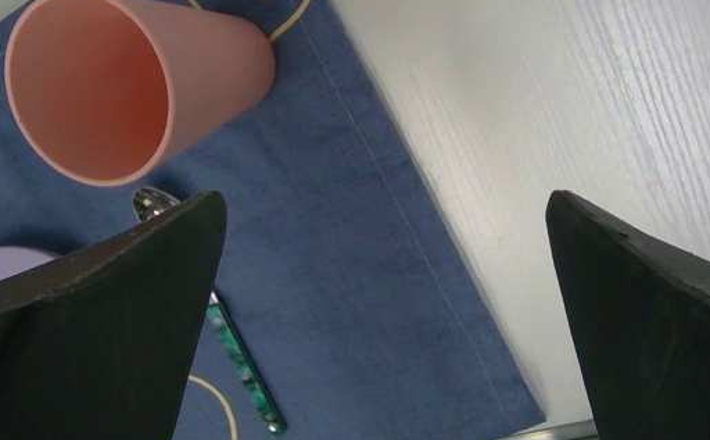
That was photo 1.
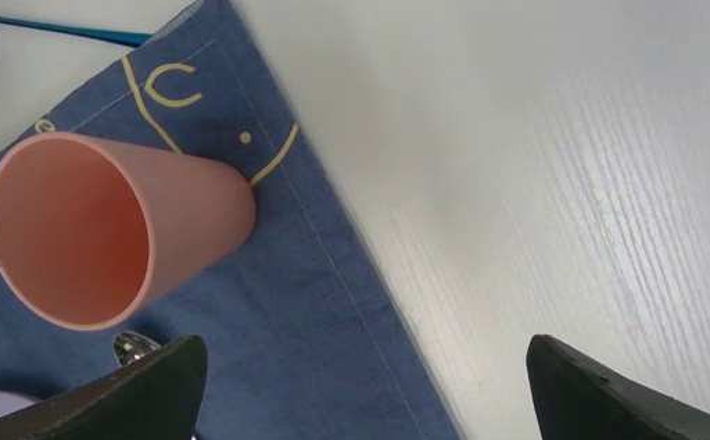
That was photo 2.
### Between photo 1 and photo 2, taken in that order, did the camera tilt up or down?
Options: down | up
up

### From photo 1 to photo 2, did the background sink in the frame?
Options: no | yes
yes

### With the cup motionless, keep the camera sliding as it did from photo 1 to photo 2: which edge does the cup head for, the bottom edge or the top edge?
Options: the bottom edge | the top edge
the bottom edge

